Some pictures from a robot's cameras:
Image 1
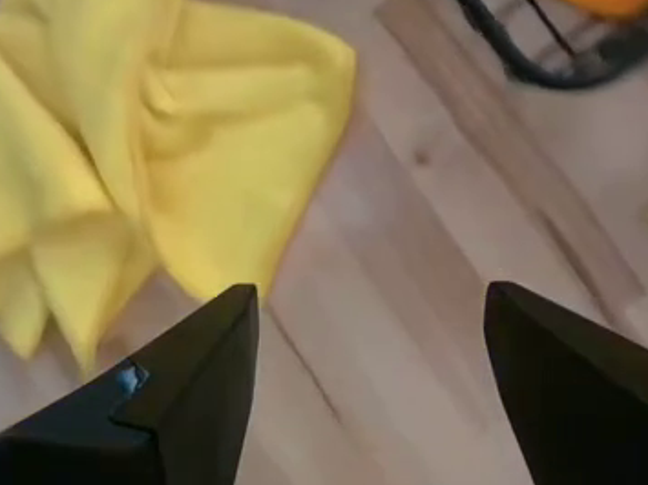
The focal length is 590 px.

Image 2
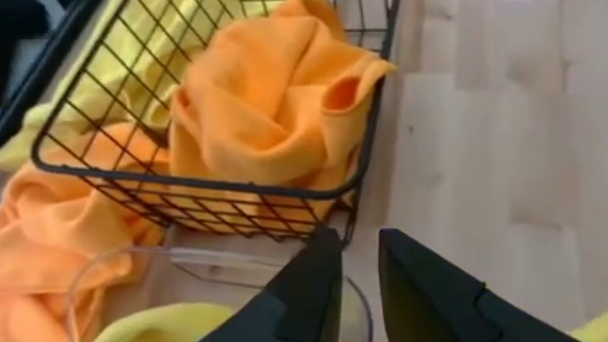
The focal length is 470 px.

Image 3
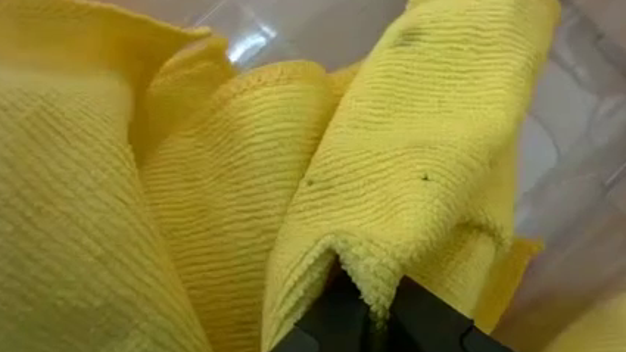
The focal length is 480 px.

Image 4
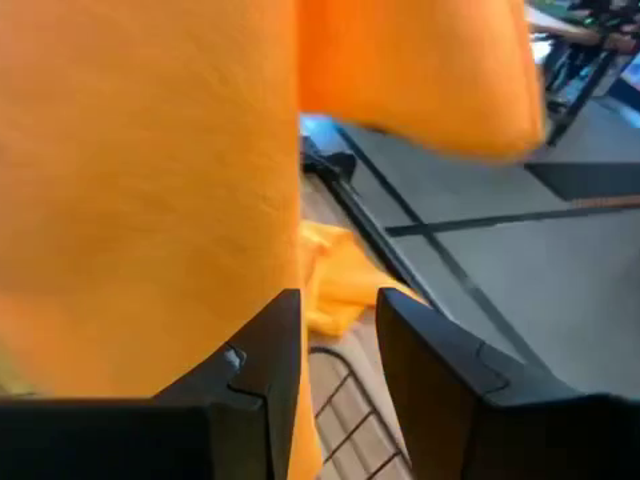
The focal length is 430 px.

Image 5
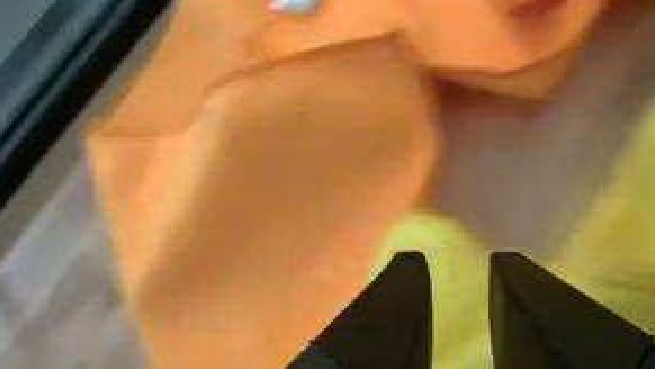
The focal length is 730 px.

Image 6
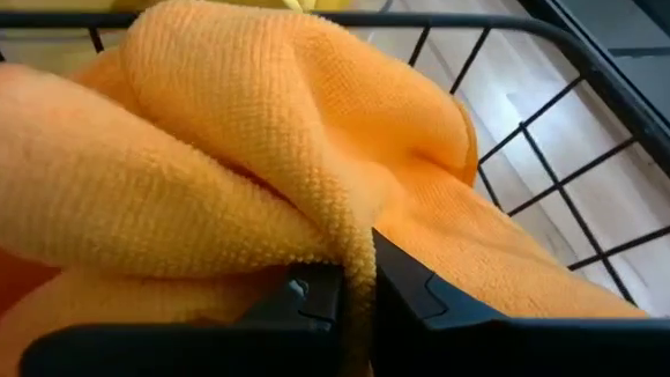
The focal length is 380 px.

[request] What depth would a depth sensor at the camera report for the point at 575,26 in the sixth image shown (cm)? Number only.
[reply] 35.6
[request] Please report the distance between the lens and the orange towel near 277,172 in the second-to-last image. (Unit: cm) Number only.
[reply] 29.3
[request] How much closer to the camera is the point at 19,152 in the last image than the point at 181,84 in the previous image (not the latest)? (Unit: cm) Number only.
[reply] 29.5
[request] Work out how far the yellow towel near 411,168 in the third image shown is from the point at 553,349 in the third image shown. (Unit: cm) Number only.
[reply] 7.7
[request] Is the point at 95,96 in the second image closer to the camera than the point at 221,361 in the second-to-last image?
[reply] no
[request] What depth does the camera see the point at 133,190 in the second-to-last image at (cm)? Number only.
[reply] 34.5
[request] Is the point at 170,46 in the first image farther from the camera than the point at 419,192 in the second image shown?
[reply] no
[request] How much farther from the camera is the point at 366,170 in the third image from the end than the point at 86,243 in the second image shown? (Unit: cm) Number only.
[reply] 201.9
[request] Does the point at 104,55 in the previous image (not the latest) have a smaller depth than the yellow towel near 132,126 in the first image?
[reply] no
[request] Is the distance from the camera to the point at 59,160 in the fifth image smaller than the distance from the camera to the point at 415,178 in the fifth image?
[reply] no
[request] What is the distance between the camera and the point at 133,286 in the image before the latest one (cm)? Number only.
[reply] 32.3
